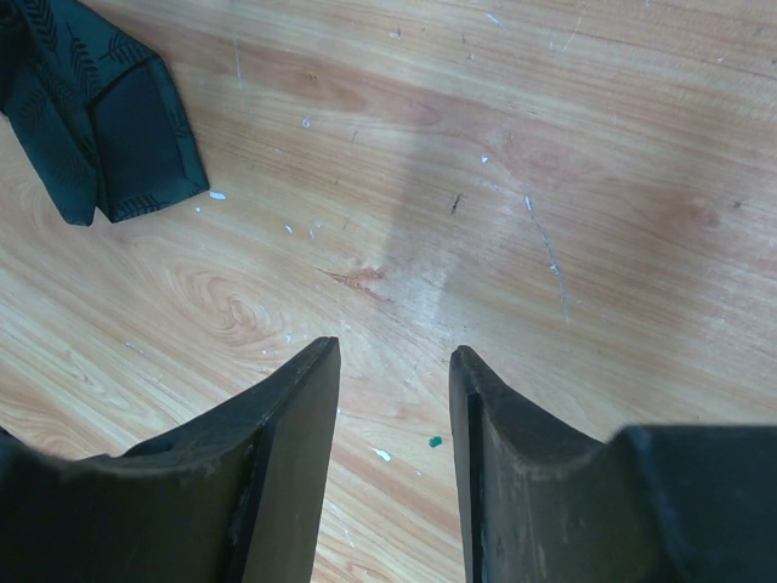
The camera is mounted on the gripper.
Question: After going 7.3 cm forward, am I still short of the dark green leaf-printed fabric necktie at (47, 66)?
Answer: Yes.

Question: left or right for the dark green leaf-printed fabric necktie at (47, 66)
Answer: Left.

